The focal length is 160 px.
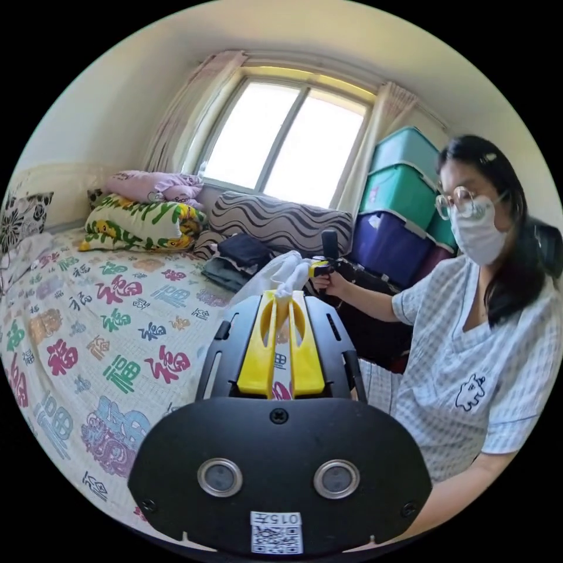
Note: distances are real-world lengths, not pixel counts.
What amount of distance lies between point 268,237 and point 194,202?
72.7 cm

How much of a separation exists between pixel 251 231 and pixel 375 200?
91.5cm

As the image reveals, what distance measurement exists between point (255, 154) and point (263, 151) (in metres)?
0.093

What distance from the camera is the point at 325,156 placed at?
1357mm

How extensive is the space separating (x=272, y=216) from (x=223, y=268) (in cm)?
54.1

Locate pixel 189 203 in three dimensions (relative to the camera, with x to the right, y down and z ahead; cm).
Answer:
(-74.8, -66.6, 109.6)

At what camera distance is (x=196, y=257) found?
3.923 ft

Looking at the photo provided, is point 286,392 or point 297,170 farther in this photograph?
point 297,170

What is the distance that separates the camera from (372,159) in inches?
39.60

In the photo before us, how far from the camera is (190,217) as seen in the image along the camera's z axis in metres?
1.114

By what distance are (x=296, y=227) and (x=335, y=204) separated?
67.5cm

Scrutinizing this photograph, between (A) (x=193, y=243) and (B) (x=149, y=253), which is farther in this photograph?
(A) (x=193, y=243)

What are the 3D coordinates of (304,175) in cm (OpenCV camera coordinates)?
(21.8, -115.4, 146.4)

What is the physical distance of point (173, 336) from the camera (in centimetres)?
48.8

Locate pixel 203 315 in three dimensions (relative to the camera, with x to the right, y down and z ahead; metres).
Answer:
(-0.343, 0.121, 0.654)

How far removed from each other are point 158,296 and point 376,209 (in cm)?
127.8

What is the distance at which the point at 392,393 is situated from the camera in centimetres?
41.8

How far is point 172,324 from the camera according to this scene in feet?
1.751

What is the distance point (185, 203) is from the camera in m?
1.041

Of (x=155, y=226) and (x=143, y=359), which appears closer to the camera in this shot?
(x=143, y=359)

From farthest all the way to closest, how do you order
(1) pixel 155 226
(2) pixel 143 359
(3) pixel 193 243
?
(3) pixel 193 243 → (1) pixel 155 226 → (2) pixel 143 359

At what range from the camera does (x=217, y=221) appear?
47.53 inches

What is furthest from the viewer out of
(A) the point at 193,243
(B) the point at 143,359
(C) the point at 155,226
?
(A) the point at 193,243
